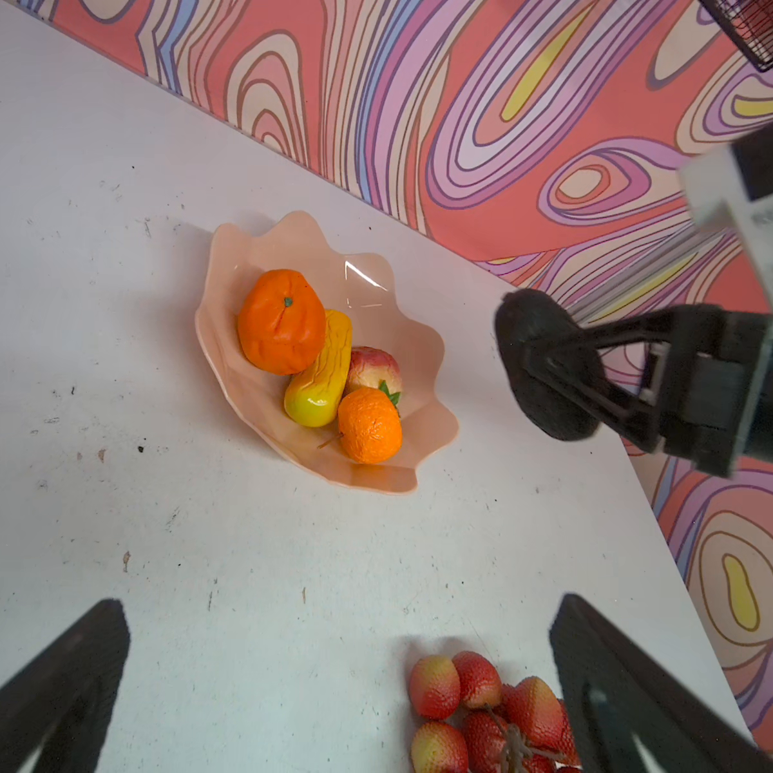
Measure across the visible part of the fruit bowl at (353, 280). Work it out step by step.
True size ≈ 24.7 cm
Opposite edges: (209, 261), (445, 445)
Size in pixels = √((445 - 209)² + (445 - 261)²) = 299 px
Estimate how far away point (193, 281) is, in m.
0.385
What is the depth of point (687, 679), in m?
0.529
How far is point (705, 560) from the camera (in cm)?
67.5
